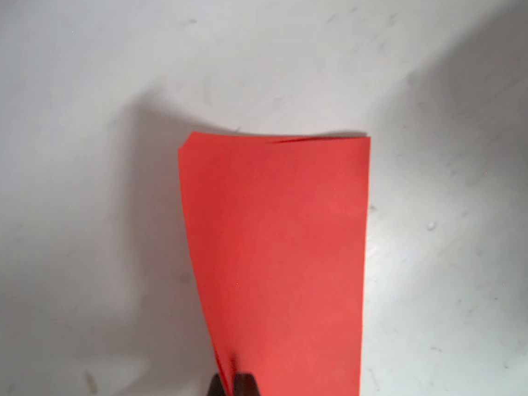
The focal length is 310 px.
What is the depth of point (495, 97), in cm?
10.4
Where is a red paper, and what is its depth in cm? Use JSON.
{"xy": [272, 177], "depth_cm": 9.4}
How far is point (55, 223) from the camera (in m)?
0.087
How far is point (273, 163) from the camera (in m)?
0.093
